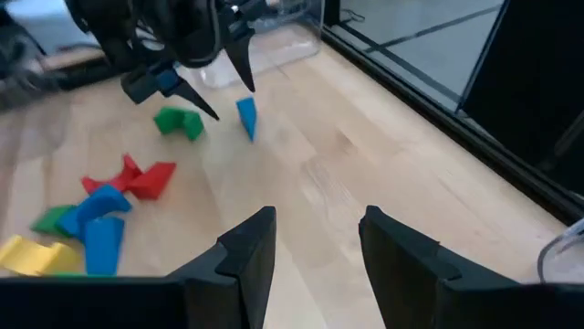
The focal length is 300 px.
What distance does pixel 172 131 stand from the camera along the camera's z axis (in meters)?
0.437

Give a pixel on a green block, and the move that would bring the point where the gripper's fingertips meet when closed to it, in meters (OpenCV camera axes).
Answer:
(178, 122), offset (-0.179, -0.080, 0.321)

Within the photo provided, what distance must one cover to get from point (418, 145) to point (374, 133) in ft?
0.186

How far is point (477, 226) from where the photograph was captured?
0.295 metres

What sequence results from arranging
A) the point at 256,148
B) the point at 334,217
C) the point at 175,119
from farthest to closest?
the point at 175,119 → the point at 256,148 → the point at 334,217

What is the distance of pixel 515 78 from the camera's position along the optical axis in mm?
1279

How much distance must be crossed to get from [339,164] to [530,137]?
134.3 centimetres

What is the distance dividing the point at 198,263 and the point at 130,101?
524 mm

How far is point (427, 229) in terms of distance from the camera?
0.974ft

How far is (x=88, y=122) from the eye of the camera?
0.469 metres

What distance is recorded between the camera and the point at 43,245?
0.324m

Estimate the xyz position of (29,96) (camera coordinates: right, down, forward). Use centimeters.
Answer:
(-35.1, -9.2, 38.9)

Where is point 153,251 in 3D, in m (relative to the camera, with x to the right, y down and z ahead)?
(-0.147, 0.090, 0.307)

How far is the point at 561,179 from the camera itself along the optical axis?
47.43 inches

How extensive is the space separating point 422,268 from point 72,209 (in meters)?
0.371

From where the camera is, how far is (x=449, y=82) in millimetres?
1839

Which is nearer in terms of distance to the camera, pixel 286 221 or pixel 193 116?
pixel 286 221

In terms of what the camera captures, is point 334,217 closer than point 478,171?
Yes
